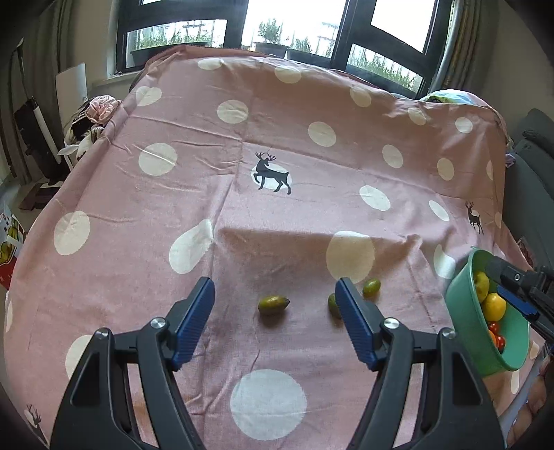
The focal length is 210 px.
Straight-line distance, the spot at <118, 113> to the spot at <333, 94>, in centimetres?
47.8 centimetres
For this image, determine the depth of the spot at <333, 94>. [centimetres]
43.9 centimetres
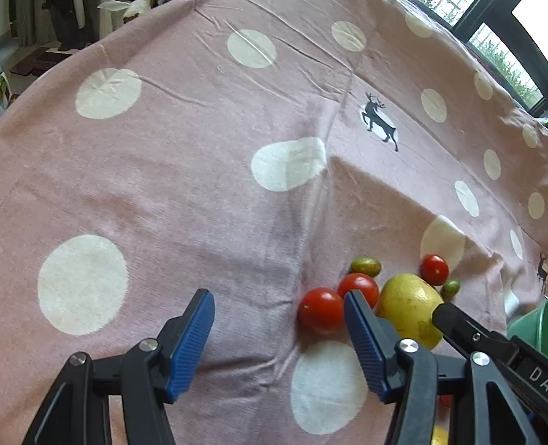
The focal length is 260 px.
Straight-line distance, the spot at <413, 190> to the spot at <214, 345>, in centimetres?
24.2 centimetres
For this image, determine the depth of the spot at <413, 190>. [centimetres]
24.8 centimetres
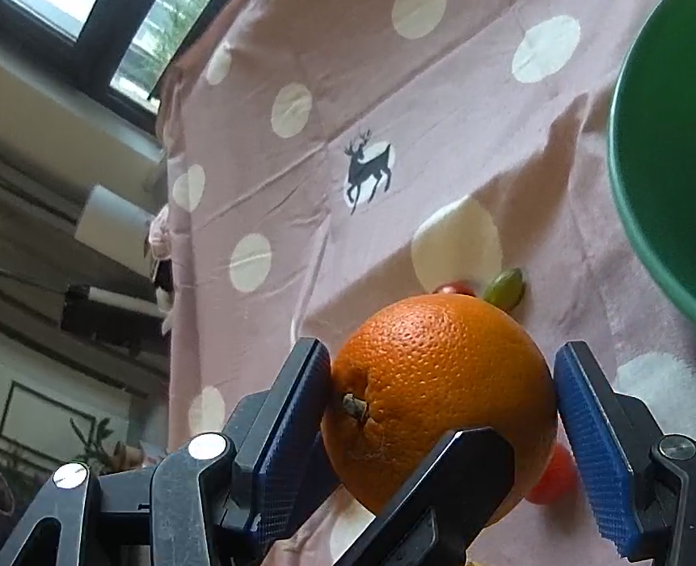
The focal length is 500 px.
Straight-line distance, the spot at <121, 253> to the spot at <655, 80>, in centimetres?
128.1 centimetres
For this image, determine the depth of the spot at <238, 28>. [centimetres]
62.9 centimetres
